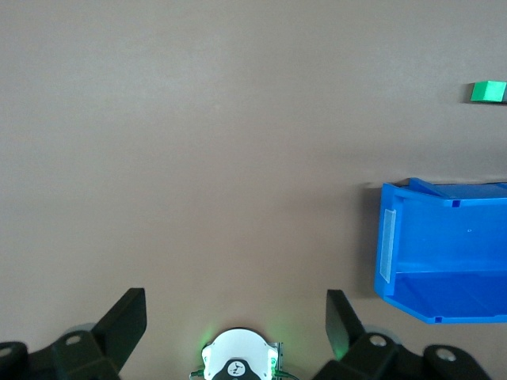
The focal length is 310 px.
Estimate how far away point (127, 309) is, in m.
0.131
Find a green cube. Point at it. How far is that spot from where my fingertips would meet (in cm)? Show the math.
Where the fingertips would meet: at (236, 309), depth ≈ 16.4 cm
Green cube: at (489, 91), depth ≈ 56.2 cm
Ahead = object depth − fingertip depth = 56.2 − 16.4 = 39.8 cm
Right of the fingertips ≈ 44.3 cm
Down from the fingertips ≈ -25.0 cm
Total distance = √(ahead² + right² + down²) = √(39.8² + 44.3² + (-25.0)²) = 64.6 cm
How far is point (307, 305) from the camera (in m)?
0.729
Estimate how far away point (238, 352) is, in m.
0.719
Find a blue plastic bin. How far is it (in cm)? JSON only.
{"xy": [440, 271], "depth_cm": 69.2}
